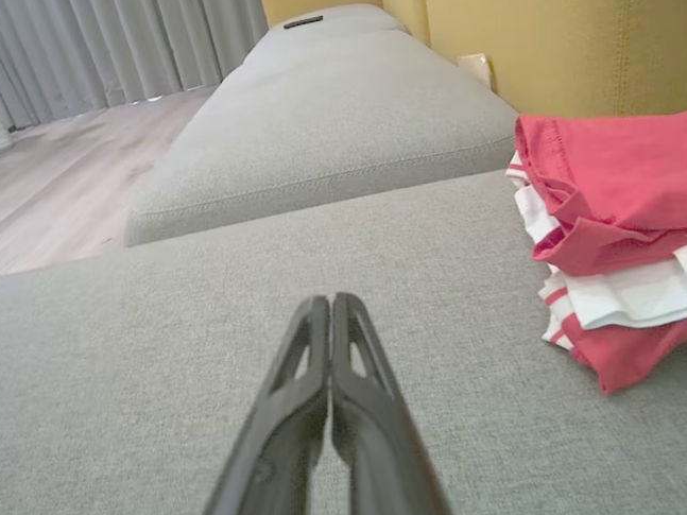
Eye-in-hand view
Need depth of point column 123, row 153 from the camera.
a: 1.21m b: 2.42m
b

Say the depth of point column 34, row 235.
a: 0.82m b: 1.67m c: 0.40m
b

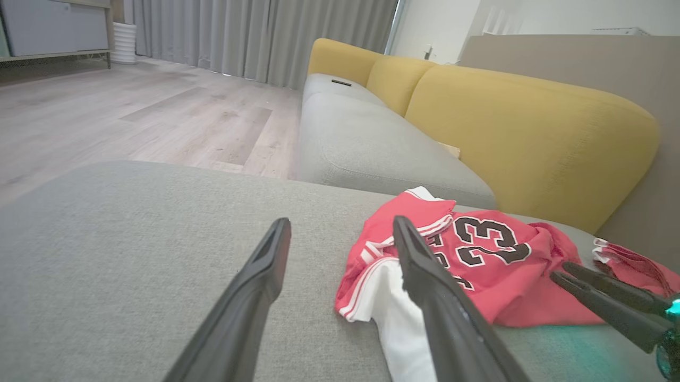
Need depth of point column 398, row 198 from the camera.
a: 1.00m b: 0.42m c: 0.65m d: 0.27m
b

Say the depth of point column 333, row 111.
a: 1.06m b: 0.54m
a

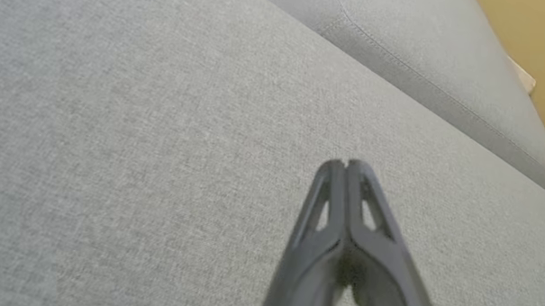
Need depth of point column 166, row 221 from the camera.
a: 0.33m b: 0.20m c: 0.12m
b

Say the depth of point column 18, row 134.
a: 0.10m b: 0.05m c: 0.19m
c

